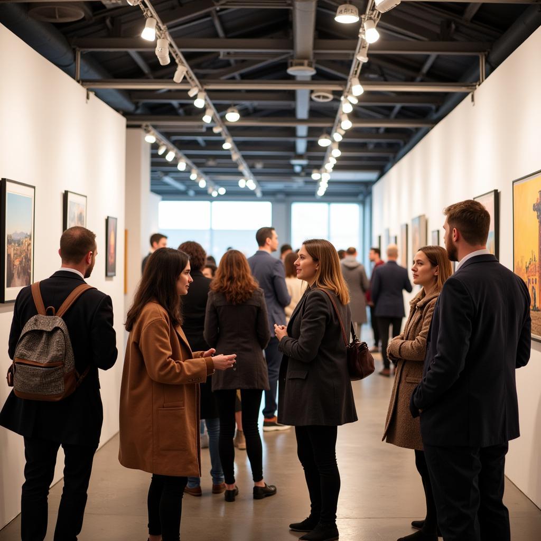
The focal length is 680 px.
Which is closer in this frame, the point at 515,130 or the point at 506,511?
the point at 506,511

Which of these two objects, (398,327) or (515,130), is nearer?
(515,130)

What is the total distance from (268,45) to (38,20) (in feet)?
7.59

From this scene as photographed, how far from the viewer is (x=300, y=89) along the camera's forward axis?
25.6 ft

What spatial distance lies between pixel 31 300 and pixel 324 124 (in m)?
8.06

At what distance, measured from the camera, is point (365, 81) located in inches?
297

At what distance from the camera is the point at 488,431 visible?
8.91 feet

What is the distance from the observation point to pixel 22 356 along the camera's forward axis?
118 inches

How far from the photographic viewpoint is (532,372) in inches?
178

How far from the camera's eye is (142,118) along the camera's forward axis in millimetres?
9641

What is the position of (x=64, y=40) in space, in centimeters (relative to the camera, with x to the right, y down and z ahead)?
(-189, -212, 626)

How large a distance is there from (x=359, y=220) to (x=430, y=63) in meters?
14.5

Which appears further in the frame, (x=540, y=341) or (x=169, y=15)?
(x=169, y=15)

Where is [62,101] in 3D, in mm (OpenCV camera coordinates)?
(-1577, -1277, 5148)

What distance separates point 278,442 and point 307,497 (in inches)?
55.5

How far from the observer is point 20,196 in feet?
13.8

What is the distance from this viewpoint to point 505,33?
20.1 ft

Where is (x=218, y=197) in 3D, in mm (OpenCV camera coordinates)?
(-1693, -2404, 22359)

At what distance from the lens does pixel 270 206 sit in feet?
73.7

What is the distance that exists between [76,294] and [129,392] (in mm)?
510

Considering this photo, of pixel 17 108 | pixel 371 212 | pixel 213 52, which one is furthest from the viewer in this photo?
pixel 371 212

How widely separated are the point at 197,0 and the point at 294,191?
15443 mm

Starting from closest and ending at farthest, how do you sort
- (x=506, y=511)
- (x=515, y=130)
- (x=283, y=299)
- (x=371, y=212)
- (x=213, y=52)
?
(x=506, y=511)
(x=515, y=130)
(x=283, y=299)
(x=213, y=52)
(x=371, y=212)
